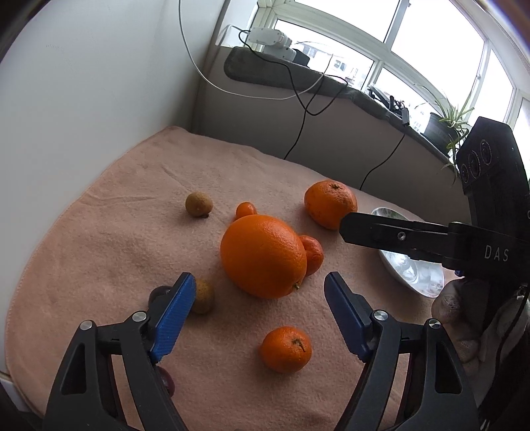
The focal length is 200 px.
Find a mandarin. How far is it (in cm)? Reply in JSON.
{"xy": [312, 254], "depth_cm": 18.8}
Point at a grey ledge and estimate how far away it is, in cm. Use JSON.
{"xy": [298, 76], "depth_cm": 37.9}
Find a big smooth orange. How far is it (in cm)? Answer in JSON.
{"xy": [263, 255], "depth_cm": 13.9}
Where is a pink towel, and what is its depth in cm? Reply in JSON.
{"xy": [116, 232], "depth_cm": 16.3}
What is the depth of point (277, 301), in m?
0.171
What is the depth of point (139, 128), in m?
0.254
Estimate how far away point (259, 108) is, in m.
0.439
